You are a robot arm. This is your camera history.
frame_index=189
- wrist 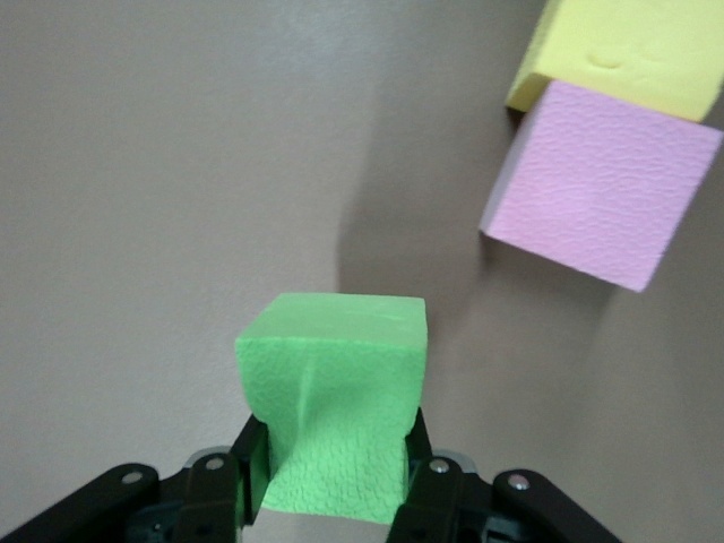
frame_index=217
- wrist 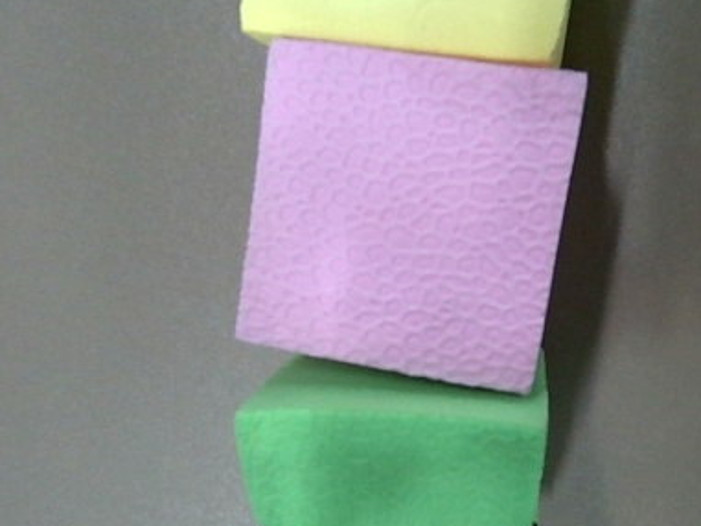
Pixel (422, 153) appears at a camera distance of 0.136 meters.
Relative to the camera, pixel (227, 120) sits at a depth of 0.206 meters.
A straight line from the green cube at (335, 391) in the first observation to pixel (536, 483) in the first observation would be 0.060 meters long.
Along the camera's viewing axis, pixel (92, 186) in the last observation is 0.215 meters out.
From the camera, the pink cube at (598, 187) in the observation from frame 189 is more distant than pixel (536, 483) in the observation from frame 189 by 0.050 meters.
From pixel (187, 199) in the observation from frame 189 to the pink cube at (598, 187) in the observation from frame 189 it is 0.195 meters.
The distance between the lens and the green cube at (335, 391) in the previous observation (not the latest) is 0.135 meters.
